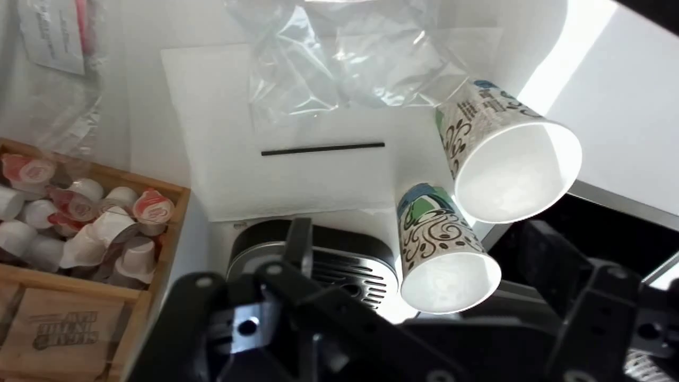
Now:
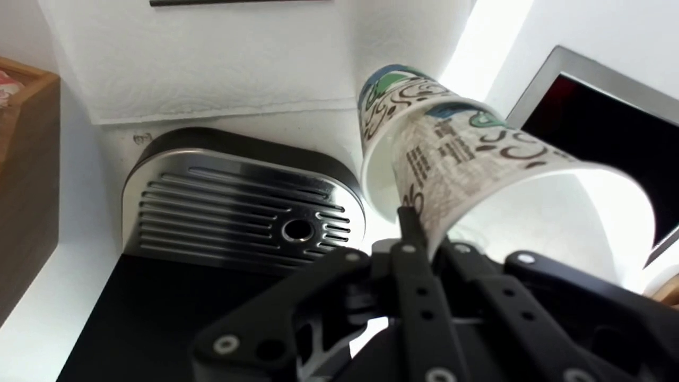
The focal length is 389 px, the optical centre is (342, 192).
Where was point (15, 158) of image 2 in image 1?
[171, 256]
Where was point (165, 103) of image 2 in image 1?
[261, 207]
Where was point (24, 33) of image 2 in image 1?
[173, 168]
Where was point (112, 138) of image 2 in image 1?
[219, 226]
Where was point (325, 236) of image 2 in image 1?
[368, 295]
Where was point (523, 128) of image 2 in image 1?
hidden
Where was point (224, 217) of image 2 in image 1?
hidden
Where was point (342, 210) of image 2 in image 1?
[382, 278]
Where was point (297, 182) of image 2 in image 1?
[352, 262]
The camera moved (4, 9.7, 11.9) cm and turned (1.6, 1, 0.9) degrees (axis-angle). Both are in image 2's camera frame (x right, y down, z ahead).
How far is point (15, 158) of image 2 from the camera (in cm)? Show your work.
Match in image 1: (171, 256)
Lens distortion: small
Without the rotation = (171, 256) rotated by (-1.6, -1, -0.9) degrees = (163, 271)
Parallax in x = 163 - 15 = 148 px
Pixels from centre = 163 - 342 = -179 px
Depth = (focal length · move right - pixels from centre · move ahead) / parallax = (389 · 4 - (-179) · 11.9) / 148 = (1556 - (-2130.1)) / 148 = 3686.1 / 148 = 24.9 cm
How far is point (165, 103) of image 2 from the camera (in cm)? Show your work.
Match in image 1: (261, 207)
Lens distortion: small
Without the rotation = (261, 207) rotated by (-1.6, -1, -0.9) degrees = (254, 219)
Parallax in y = 219 - 103 = 116 px
Pixels from centre = 219 - 192 = 27 px
Depth = (focal length · move down - pixels from centre · move ahead) / parallax = (389 · 9.7 - 27 · 11.9) / 116 = (3773.3 - 321.3) / 116 = 3452 / 116 = 29.8 cm
